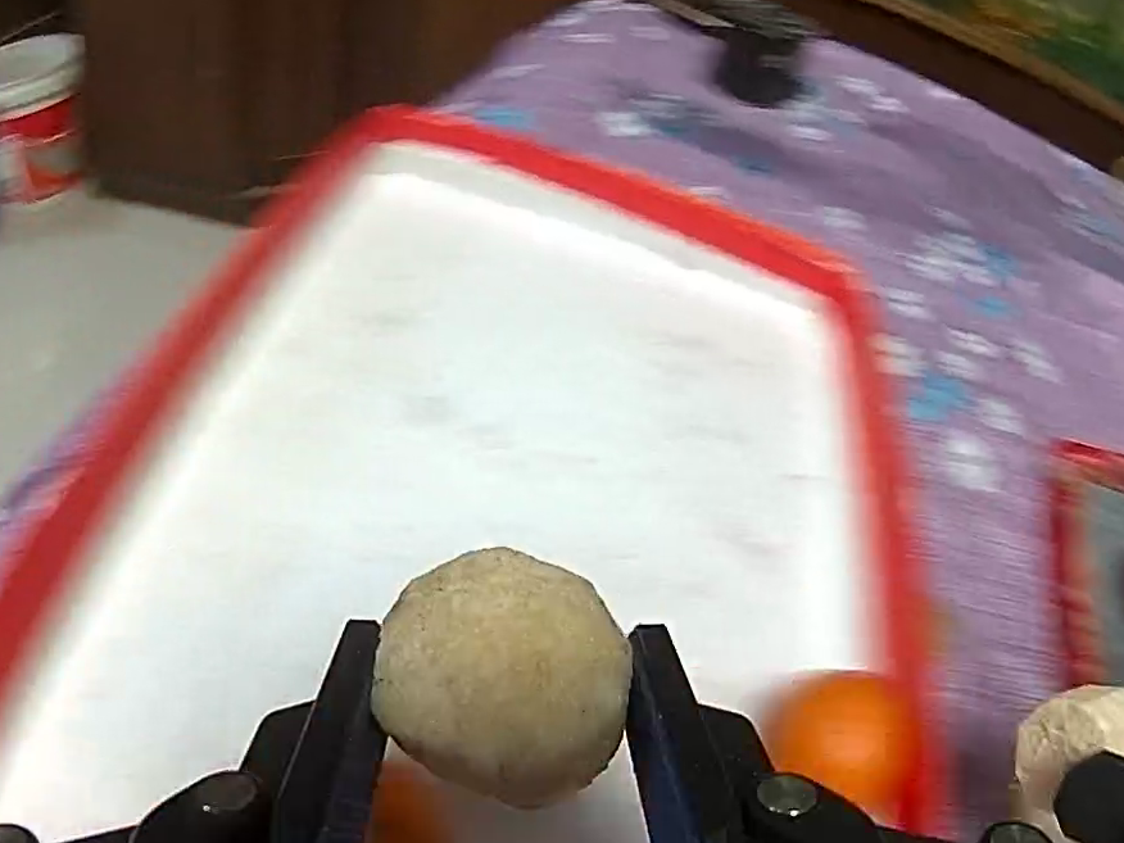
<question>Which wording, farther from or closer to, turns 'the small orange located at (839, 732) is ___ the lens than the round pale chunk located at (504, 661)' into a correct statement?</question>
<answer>Farther from</answer>
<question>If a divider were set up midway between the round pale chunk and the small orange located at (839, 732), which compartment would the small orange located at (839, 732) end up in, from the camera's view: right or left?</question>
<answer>Right</answer>
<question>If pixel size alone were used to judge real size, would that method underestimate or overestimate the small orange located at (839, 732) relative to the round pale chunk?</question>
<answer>Underestimate</answer>
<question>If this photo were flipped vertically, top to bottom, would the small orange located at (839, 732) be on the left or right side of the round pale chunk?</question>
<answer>Right</answer>
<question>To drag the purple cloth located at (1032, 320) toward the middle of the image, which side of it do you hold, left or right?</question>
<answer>Left</answer>
